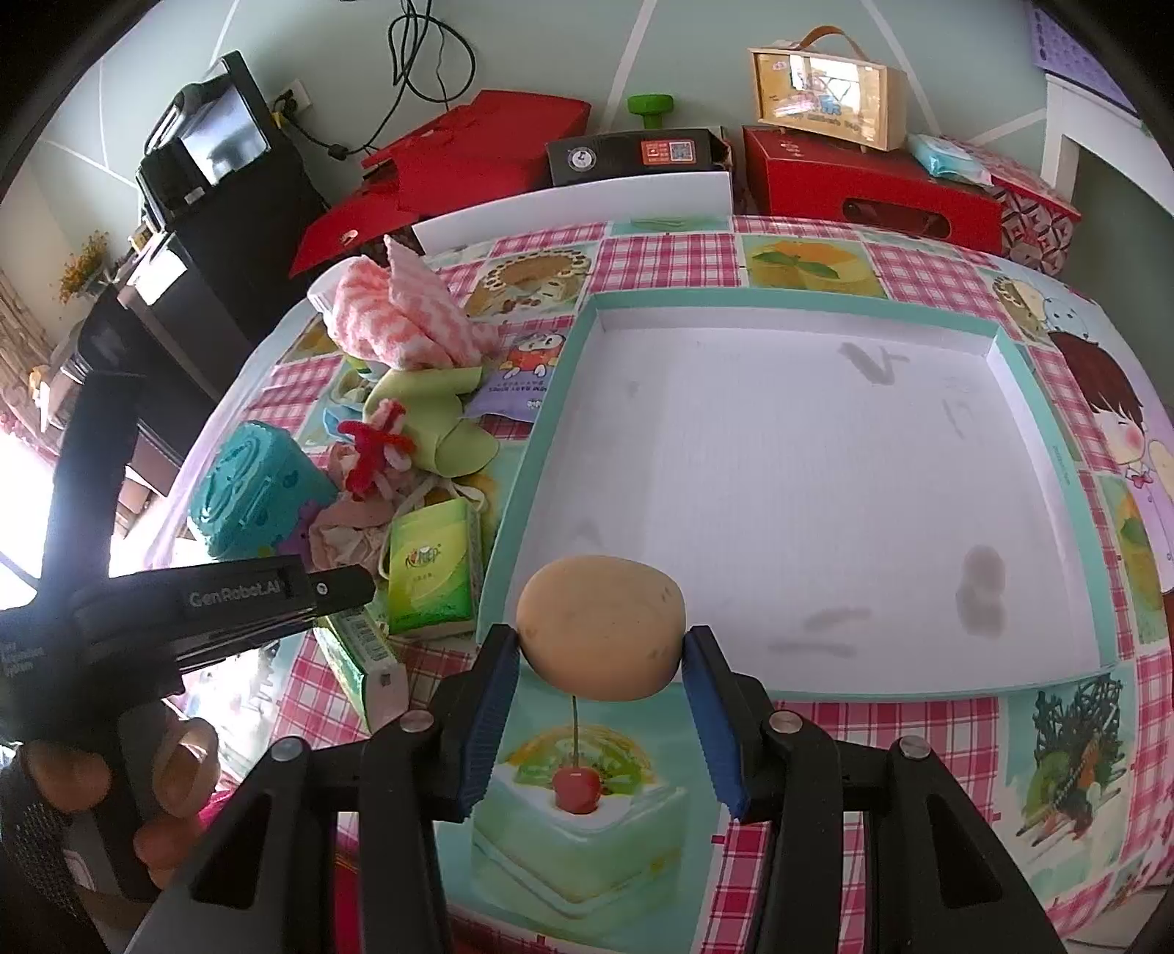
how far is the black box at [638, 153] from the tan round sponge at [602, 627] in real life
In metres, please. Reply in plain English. It comes to 0.480 meters.
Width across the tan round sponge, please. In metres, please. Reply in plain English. That'd be about 0.045 meters.
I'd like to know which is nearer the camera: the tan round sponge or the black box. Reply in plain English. The closer one is the tan round sponge.
